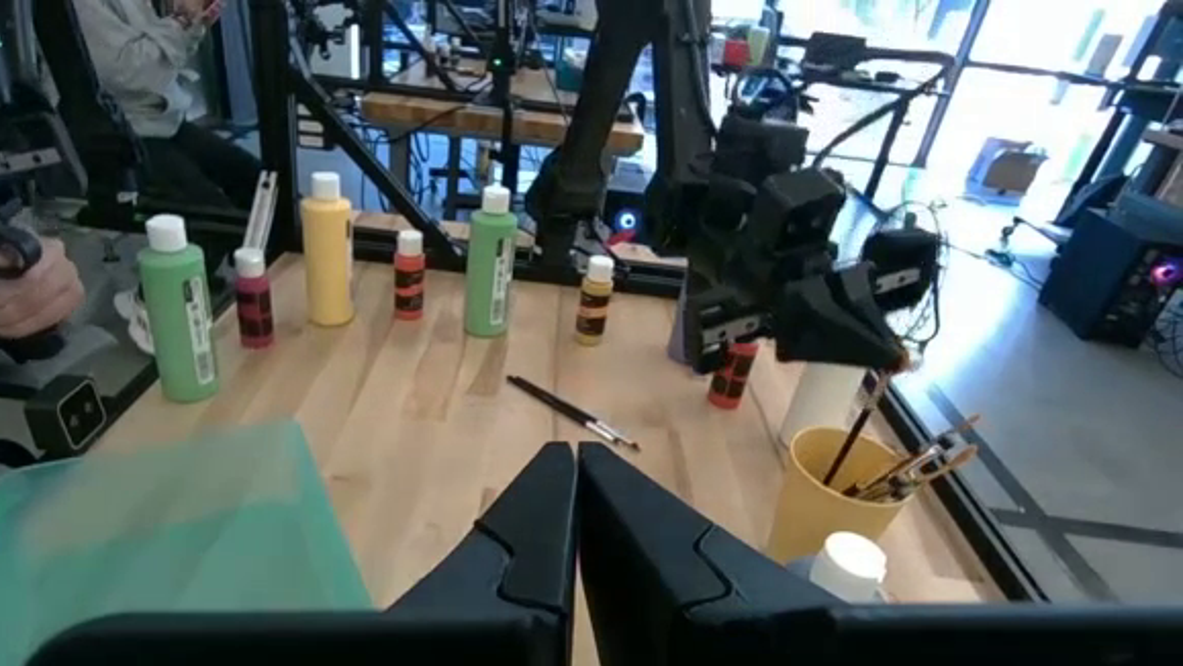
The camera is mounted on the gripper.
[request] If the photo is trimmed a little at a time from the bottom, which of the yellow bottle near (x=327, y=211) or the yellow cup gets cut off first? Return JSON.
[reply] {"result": "the yellow cup"}
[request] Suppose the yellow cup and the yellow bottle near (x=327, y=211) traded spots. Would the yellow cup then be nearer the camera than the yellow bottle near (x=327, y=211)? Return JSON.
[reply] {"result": "no"}
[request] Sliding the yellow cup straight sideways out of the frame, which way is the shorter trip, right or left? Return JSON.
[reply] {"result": "right"}
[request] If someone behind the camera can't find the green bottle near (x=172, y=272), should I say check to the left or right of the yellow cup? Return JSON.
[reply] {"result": "left"}
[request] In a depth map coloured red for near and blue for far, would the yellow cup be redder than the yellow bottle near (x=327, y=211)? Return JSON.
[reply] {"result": "yes"}
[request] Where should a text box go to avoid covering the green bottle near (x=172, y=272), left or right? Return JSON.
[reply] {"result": "right"}
